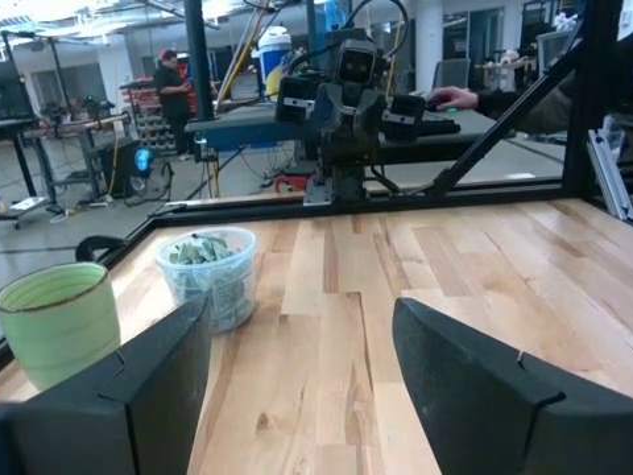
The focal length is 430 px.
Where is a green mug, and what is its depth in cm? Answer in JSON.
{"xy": [57, 354], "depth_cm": 29.6}
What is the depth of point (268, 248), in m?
0.49
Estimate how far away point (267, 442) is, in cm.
25.9
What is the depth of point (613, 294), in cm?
33.8
